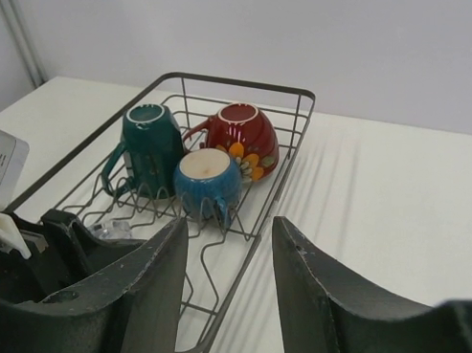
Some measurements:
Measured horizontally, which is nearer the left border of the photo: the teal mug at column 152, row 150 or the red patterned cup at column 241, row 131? the teal mug
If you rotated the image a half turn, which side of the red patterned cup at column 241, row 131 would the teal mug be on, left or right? right
